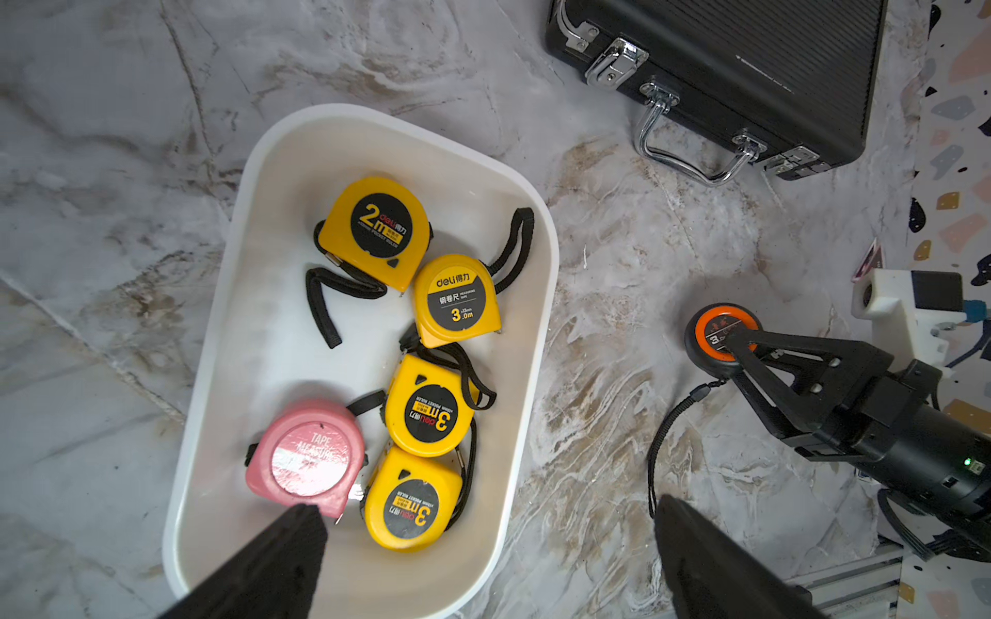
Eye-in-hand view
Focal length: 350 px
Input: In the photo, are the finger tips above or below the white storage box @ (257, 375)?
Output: Below.
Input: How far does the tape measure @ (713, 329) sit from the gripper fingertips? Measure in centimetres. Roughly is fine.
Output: Roughly 29 cm.
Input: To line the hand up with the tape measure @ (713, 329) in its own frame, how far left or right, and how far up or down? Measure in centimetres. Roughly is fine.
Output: Right by 20 cm, down by 5 cm.
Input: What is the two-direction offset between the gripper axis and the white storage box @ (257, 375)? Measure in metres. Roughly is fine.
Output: Left by 0.14 m, down by 0.03 m.
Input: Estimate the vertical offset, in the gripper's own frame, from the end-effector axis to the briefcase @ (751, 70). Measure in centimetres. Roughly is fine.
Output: Up by 13 cm.
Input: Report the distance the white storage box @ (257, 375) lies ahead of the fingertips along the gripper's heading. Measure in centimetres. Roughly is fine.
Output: Roughly 11 cm.
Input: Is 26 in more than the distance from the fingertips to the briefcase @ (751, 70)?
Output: Yes.
